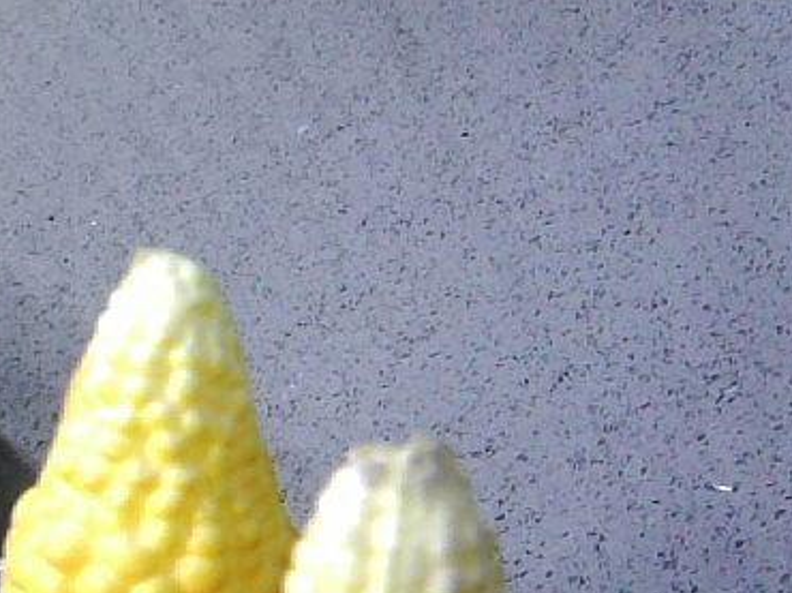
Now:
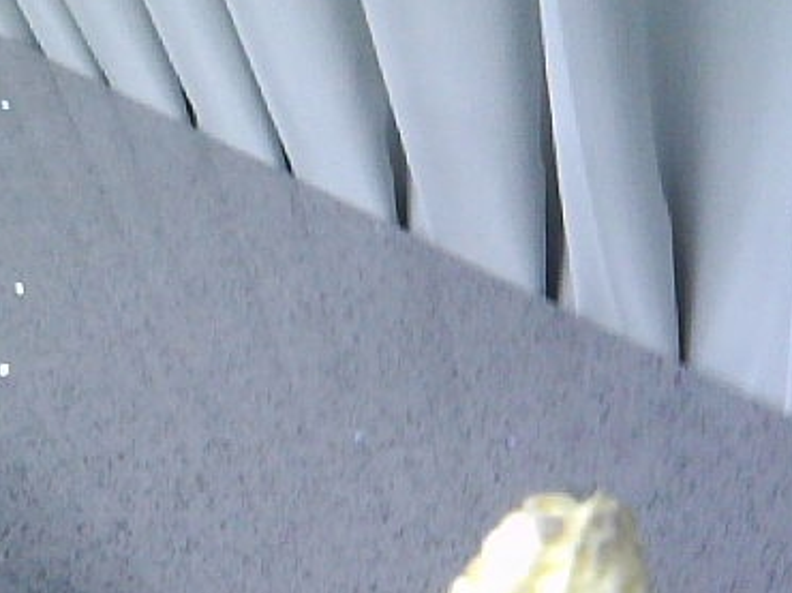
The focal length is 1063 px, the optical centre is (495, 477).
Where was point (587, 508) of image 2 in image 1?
moved
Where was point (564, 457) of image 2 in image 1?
[539, 90]
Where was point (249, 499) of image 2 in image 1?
[193, 228]
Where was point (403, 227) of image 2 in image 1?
out of view
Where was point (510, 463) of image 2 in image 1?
[478, 114]
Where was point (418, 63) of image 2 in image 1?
out of view
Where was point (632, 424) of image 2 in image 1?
[616, 31]
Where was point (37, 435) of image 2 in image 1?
out of view
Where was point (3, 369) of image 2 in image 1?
out of view
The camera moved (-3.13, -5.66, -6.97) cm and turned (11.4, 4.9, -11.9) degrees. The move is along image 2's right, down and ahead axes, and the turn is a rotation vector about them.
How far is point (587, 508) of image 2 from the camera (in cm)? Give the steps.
Same point in image 1: it moved, so can't triangulate
Estimated depth: about 10.3 cm
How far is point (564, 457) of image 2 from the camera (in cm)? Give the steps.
Same point in image 1: (539, 90)
Lens distortion: small
With the camera's turn undone = (539, 90) rotated by (-11.4, -4.9, 11.9) degrees = (502, 323)
Parallax in y = 323 - 457 = -134 px
Pixels from centre = 323 - 477 = -154 px
Depth = (focal length * move down - pixels from centre * move ahead) / parallax = (1063 * (-5.66) - (-154) * (-6.97)) / (-134) = (-6016.58 - 1073.38) / (-134) = -7089.96 / (-134) = 52.9 cm
